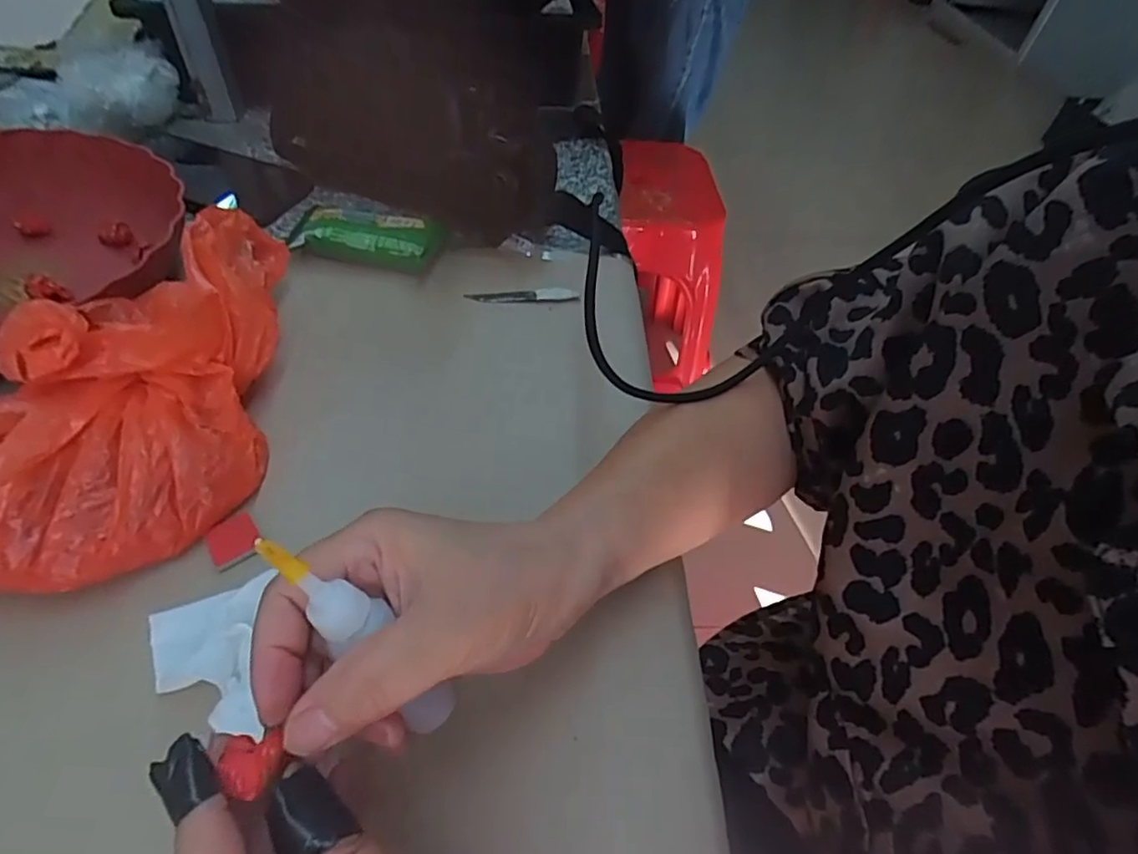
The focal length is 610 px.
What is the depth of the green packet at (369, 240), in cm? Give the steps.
Edge pixels: (298, 224), (442, 250)
Real size across the view ≈ 11.0 cm
Apparent size = sqrt((442 - 298)^2 + (250 - 224)^2) = 146 px
Depth = focal length * real size / apparent size = 610 * 11.0 / 146 = 46.0 cm
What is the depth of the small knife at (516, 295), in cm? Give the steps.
Edge pixels: (464, 295), (580, 295)
Real size across the view ≈ 8.5 cm
Apparent size = 580 - 464 = 116 px
Depth = focal length * real size / apparent size = 610 * 8.5 / 116 = 44.7 cm
